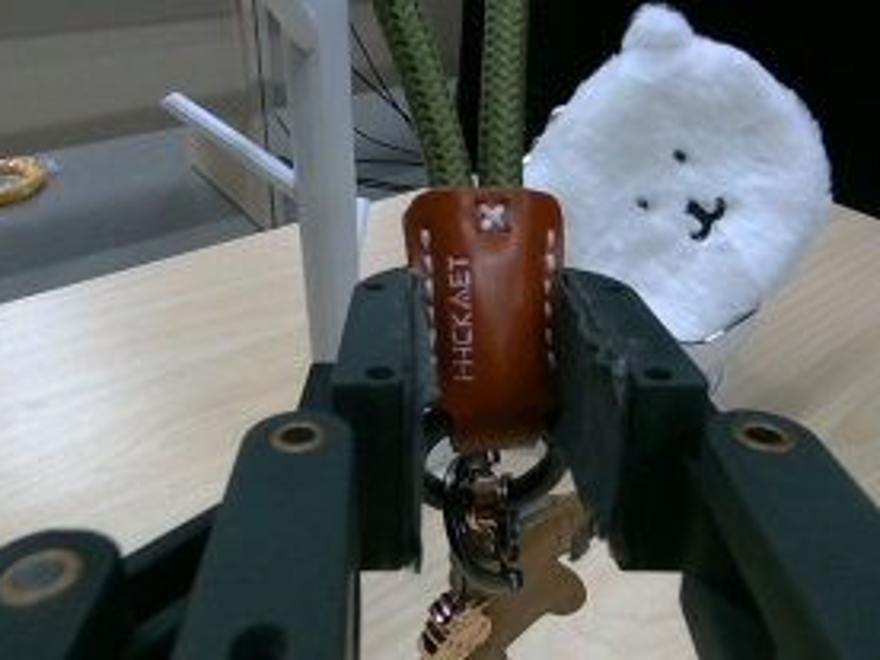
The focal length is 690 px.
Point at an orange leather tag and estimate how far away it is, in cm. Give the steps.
Pixel: (483, 231)
Opposite edges: (484, 189), (484, 447)
Size in the image = 447 - 189 = 258 px
Real size: about 3.6 cm
Depth = focal length * real size / size in the image = 690 * 3.6 / 258 = 9.6 cm
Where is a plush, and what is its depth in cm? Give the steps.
Pixel: (680, 157)
Opposite edges: (572, 100), (801, 257)
Size in the image = sqrt((801 - 572)^2 + (257 - 100)^2) = 278 px
Real size: about 12.2 cm
Depth = focal length * real size / size in the image = 690 * 12.2 / 278 = 30.3 cm
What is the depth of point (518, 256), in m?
0.098
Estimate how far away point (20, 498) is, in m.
0.285
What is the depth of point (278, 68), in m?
1.667
